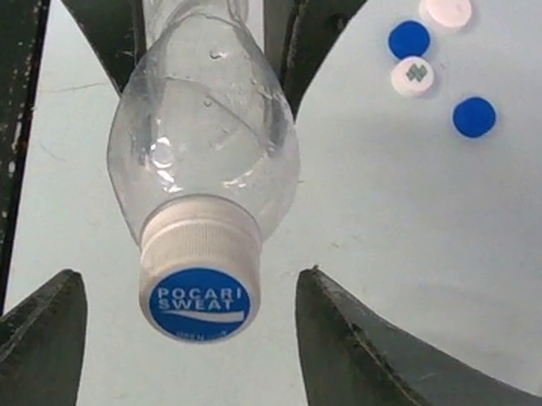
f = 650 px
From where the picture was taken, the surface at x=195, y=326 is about 15.6 centimetres away.
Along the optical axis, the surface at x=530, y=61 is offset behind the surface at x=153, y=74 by 37.2 centimetres.
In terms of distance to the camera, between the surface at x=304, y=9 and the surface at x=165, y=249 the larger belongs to the surface at x=304, y=9.
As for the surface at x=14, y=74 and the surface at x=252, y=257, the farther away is the surface at x=14, y=74.
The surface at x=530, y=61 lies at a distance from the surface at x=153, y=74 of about 45.1 centimetres.
